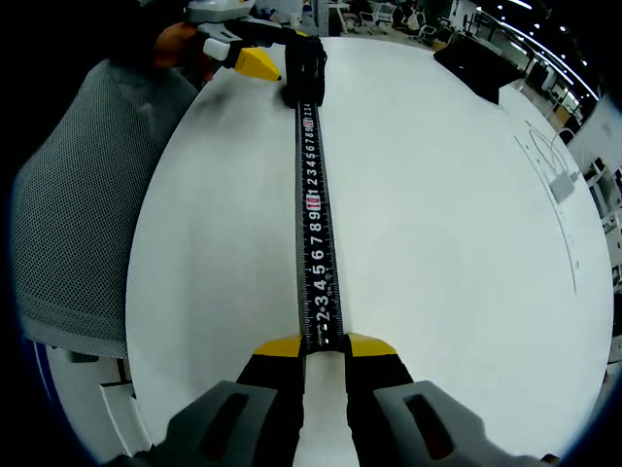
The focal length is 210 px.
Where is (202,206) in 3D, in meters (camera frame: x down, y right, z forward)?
(-0.030, -0.107, 0.166)

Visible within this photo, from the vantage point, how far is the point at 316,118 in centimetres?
19.1

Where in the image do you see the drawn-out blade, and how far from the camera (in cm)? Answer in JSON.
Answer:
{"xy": [311, 215], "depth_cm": 14.6}

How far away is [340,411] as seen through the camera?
10.6cm

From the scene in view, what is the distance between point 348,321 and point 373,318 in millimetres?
17

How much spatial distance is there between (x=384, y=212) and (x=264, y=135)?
0.15m

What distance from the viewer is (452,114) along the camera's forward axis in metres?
0.22

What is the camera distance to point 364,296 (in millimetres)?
136

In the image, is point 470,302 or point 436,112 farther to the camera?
point 436,112

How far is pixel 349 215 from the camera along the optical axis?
158 millimetres

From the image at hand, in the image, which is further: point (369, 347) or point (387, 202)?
point (387, 202)

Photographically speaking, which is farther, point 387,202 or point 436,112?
point 436,112

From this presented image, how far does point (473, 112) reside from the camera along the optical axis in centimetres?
23.0

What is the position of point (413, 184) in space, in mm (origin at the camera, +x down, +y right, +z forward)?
(-50, 85, 169)

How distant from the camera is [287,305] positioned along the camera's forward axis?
0.14 meters

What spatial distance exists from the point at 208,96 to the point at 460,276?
1.394ft

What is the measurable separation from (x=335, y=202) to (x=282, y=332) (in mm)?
105

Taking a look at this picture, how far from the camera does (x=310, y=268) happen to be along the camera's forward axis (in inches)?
5.05
